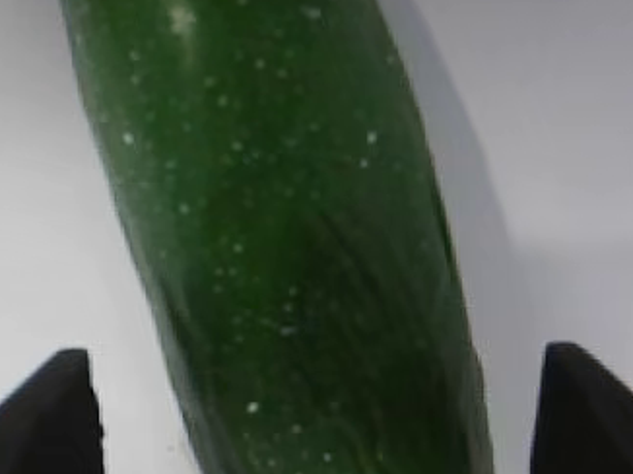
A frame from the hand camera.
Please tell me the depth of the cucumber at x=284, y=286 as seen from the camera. It's 112 millimetres away.
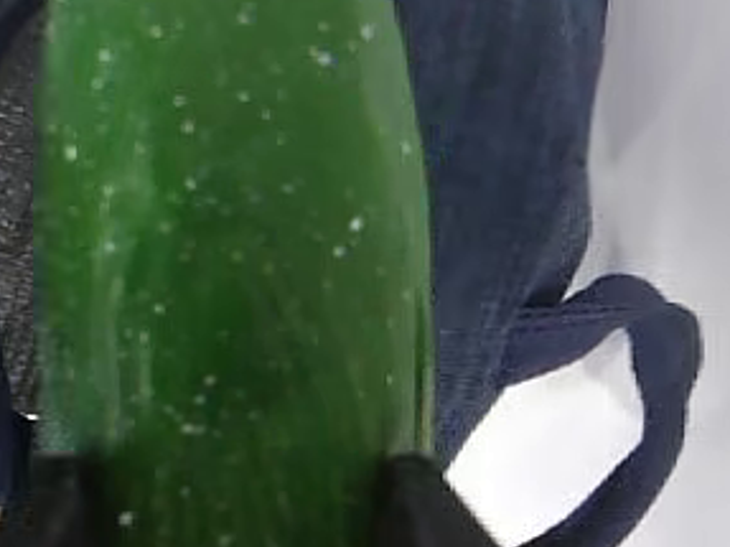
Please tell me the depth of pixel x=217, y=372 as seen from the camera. It's 108 millimetres away.
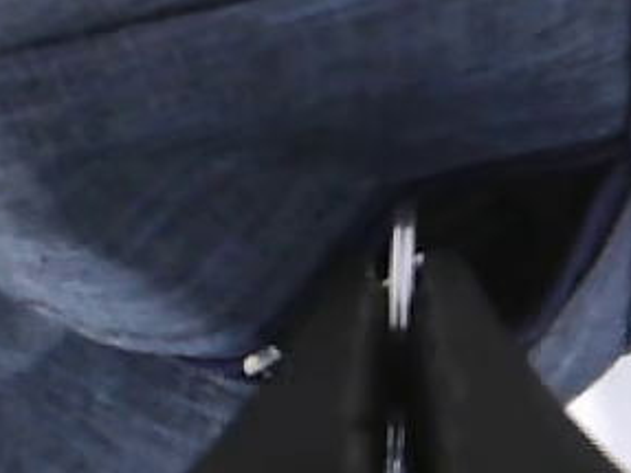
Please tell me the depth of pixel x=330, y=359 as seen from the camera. It's 94 millimetres away.
